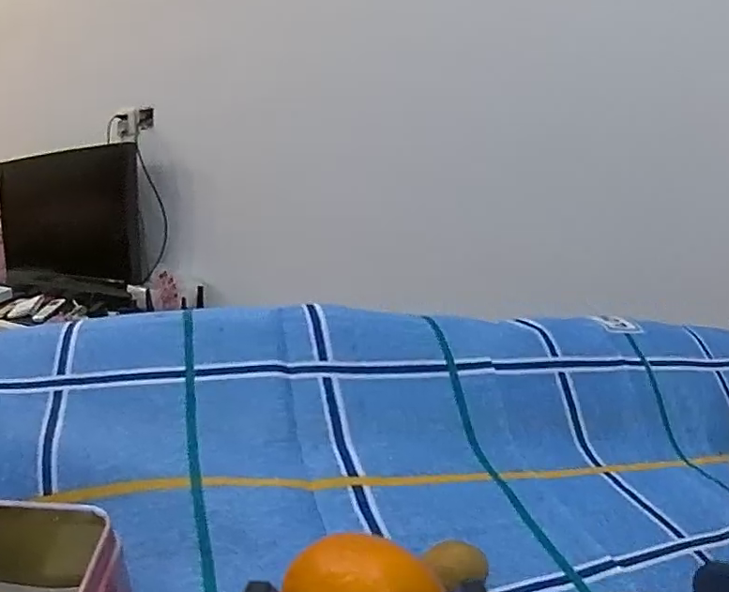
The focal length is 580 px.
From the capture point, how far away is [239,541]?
0.743ft

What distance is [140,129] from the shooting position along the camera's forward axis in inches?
66.64

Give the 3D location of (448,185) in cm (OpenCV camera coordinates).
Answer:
(19.4, -27.0, 134.7)

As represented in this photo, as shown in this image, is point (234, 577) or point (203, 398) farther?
point (203, 398)

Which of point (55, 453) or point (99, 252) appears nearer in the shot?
point (55, 453)

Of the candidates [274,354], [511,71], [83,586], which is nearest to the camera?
[83,586]

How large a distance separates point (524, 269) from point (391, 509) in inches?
44.05

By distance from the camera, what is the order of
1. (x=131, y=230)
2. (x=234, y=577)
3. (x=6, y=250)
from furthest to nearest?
(x=6, y=250) > (x=131, y=230) > (x=234, y=577)

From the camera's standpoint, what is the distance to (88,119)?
179.5 centimetres

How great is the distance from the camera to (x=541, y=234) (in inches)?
50.14

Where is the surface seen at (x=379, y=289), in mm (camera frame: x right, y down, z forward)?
(38, -17, 1470)

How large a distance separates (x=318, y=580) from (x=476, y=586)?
0.033 meters

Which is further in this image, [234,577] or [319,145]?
[319,145]

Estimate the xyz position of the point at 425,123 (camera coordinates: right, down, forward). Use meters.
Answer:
(0.142, -0.423, 1.341)

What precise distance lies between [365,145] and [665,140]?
27.88 inches

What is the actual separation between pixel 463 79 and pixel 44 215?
1.419 meters

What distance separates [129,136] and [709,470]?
179.7 cm

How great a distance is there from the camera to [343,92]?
141.0cm

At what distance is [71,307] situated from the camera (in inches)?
66.52

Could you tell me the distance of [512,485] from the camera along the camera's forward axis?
286 millimetres

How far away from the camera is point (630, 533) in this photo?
0.248 meters

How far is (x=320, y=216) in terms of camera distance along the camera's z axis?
4.924 ft

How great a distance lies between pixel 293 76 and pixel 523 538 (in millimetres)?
1429
